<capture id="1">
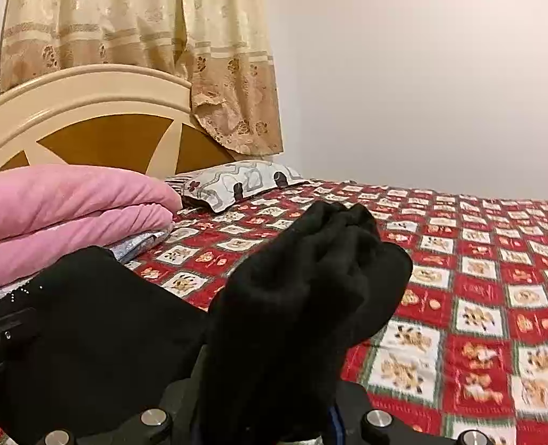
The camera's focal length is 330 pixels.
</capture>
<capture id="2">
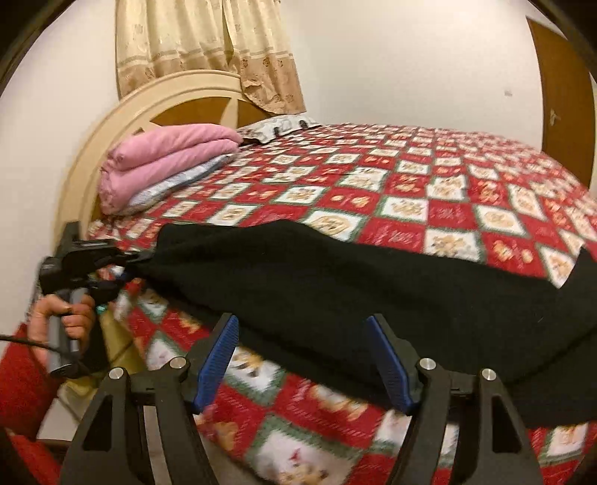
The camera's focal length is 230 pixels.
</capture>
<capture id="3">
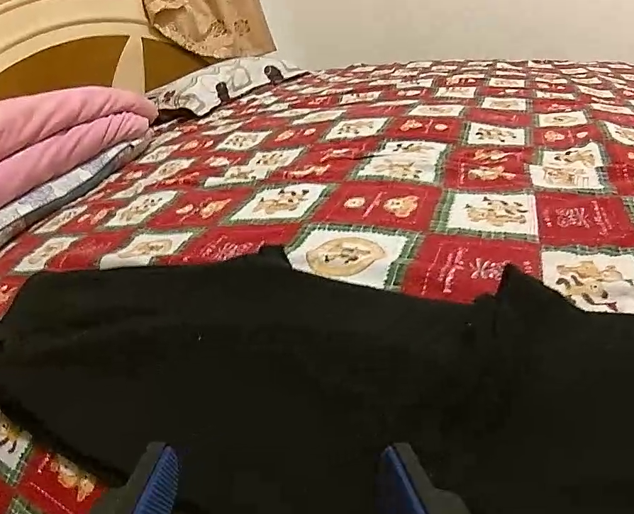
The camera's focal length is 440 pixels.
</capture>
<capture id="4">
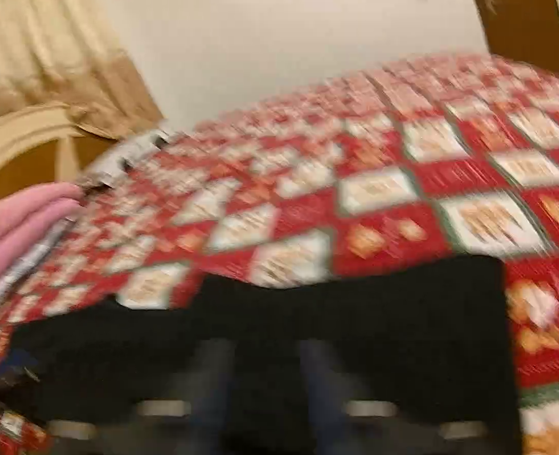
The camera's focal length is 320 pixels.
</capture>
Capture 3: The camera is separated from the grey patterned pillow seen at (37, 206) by 62 centimeters.
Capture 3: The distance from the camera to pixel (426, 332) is 21 centimeters.
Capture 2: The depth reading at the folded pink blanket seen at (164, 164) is 60 centimeters.
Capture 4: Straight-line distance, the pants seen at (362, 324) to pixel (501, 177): 24 centimeters.
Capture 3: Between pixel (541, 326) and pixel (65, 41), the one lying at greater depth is pixel (65, 41).
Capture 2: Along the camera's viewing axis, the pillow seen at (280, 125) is 112 centimeters out.
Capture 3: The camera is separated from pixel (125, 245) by 41 centimeters.
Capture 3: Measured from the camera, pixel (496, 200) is 35 centimeters away.
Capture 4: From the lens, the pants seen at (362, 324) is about 19 centimeters away.
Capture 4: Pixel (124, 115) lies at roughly 158 centimeters from the camera.
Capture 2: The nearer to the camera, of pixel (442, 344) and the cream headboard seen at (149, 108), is pixel (442, 344).
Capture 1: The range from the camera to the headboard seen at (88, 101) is 90 centimeters.
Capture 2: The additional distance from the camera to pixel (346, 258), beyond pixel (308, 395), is 7 centimeters.
